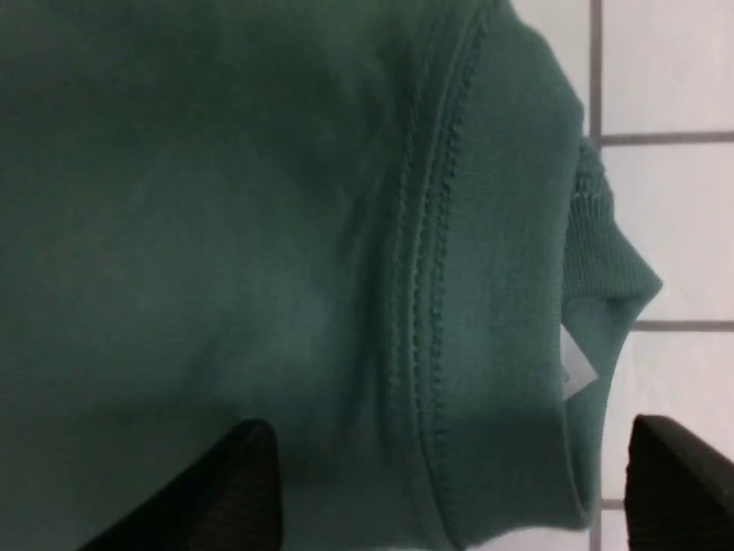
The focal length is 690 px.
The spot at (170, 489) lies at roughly 3.7in from the camera.
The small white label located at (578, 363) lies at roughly 5.7in from the camera.
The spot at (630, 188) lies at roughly 5.8in from the camera.
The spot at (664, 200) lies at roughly 5.7in from the camera.
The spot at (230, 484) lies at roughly 3.8in from the camera.
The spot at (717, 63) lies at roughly 5.5in from the camera.
